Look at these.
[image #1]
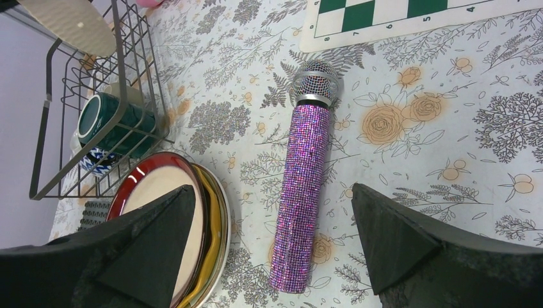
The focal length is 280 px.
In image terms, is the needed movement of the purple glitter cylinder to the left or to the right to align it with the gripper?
Left.
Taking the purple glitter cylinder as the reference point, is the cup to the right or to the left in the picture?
Left.
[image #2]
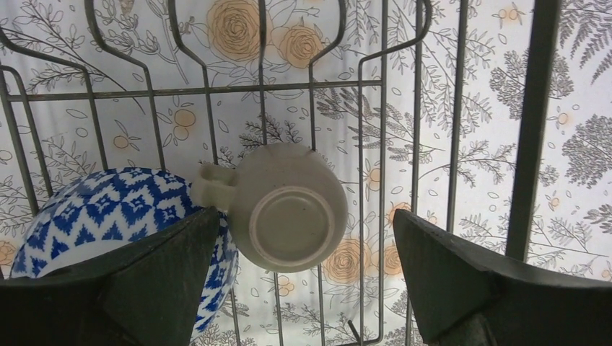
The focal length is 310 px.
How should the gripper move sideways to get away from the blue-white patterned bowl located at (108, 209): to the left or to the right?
Right.
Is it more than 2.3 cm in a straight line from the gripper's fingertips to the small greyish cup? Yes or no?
No.
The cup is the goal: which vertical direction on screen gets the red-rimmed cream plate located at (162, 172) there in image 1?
Up.
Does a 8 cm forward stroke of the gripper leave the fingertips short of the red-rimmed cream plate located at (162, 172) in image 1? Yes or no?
Yes.
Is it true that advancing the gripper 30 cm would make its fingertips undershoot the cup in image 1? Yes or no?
No.
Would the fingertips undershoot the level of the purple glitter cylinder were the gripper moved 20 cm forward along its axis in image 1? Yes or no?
No.
